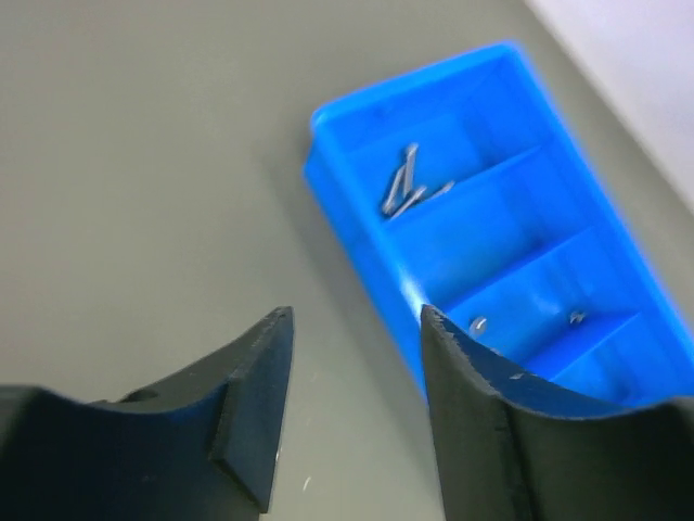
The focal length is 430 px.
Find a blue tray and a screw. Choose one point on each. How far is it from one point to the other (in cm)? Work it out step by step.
Blue tray: pixel (524, 263), depth ≈ 36.0 cm
Screw: pixel (478, 326), depth ≈ 37.2 cm
Offset in the image plane ≈ 6.6 cm
Depth offset = 37.2 - 36.0 = 1.2 cm
Total distance = √(offset in the image plane² + depth offset²) = √(6.6² + 1.2²) = 6.7 cm
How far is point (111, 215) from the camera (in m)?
0.327
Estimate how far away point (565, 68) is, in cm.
48.0
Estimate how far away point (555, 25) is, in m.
0.493
